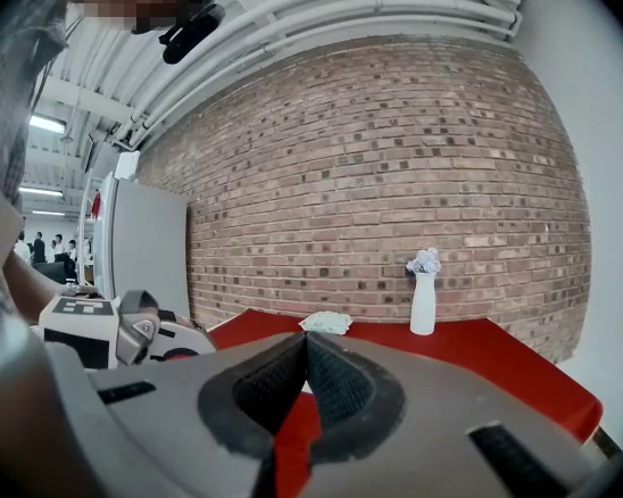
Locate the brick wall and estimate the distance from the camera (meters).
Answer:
(398, 155), 0.685 meters

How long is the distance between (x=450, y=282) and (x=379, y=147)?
0.683 metres

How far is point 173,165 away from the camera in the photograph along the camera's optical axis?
125.4 cm

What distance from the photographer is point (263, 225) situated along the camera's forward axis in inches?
35.59

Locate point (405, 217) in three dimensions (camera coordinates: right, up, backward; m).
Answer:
(0.402, 0.134, -0.682)

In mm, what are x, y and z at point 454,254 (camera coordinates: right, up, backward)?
(604, -21, -612)

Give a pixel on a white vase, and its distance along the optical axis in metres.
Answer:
(425, 291), 0.559 metres

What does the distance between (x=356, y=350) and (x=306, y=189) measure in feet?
2.693

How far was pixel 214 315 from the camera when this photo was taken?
1.030 m

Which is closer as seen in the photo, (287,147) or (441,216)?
(441,216)

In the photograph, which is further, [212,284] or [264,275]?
[212,284]

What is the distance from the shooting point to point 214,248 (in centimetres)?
102.6

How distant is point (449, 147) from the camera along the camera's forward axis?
60.5cm

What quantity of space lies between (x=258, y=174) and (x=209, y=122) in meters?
0.837

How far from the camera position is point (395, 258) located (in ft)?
2.284

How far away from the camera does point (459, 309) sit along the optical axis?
1.951 ft

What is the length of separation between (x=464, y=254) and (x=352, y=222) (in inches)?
20.11

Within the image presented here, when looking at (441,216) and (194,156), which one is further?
(194,156)

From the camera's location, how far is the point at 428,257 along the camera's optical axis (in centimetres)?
56.1
